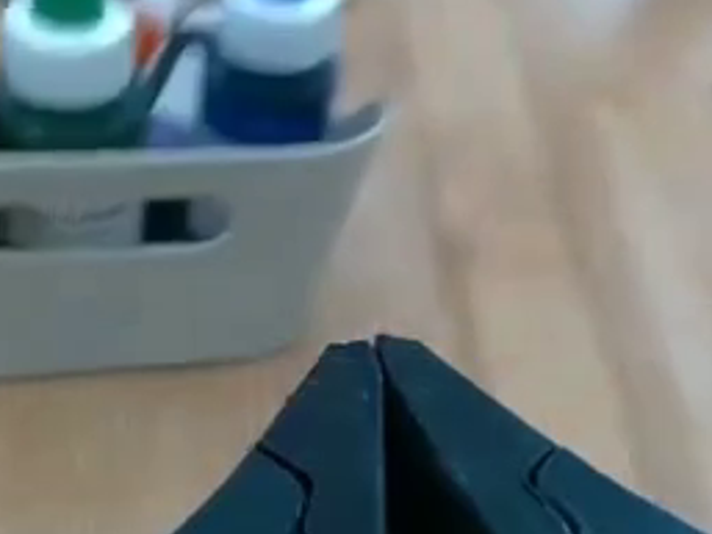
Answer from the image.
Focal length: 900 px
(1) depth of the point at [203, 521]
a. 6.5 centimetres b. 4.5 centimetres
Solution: a.
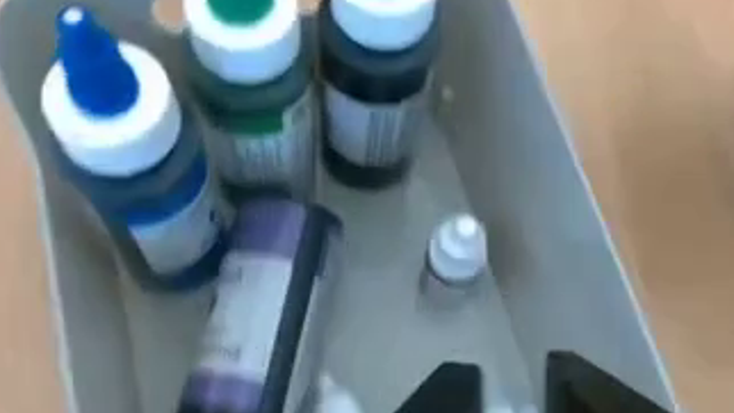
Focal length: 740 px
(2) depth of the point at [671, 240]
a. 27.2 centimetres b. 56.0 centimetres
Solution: a.
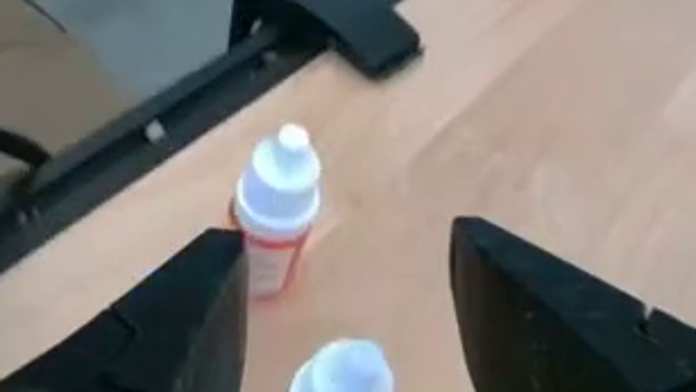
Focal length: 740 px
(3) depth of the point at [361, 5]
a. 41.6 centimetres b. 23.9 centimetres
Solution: b.
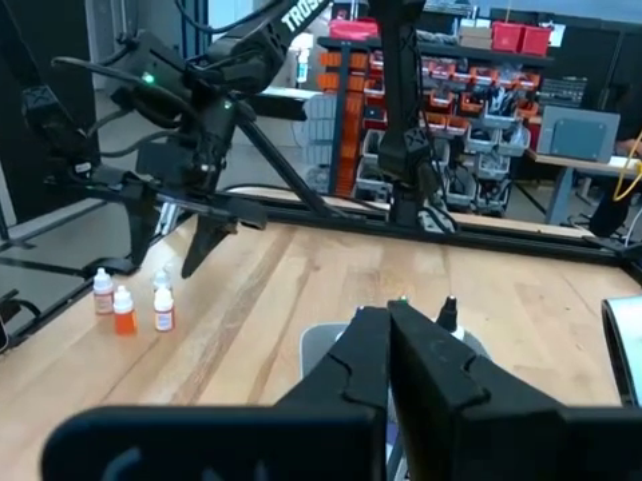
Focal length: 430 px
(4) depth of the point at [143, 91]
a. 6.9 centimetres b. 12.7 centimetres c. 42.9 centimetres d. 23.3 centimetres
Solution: c.
